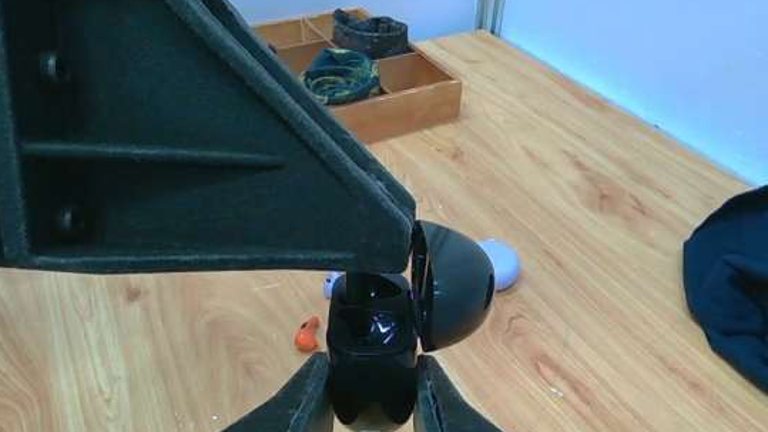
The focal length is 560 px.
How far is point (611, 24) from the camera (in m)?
0.690
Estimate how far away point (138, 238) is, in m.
0.119
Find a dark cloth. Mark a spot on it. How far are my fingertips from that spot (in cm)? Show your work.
Where the fingertips would meet: pixel (375, 369), depth ≈ 14.9 cm
Dark cloth: pixel (376, 36), depth ≈ 64.0 cm
Ahead = object depth - fingertip depth = 64.0 - 14.9 = 49.1 cm
Right of the fingertips ≈ -1.9 cm
Down from the fingertips ≈ -32.0 cm
Distance = √(ahead² + right² + down²) = √(49.1² + (-1.9)² + (-32.0)²) = 58.6 cm
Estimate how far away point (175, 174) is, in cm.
11.6
